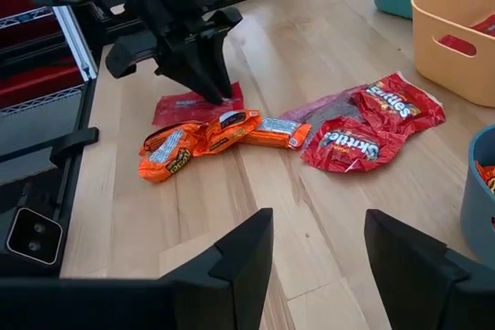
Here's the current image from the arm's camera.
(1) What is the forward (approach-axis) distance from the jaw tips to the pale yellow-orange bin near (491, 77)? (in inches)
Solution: roughly 7.2 inches
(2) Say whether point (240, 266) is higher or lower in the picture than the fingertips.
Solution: lower
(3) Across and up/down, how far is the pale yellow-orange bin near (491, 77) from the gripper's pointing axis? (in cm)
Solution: right by 16.9 centimetres / up by 3.8 centimetres
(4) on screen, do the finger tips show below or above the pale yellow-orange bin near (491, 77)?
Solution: below
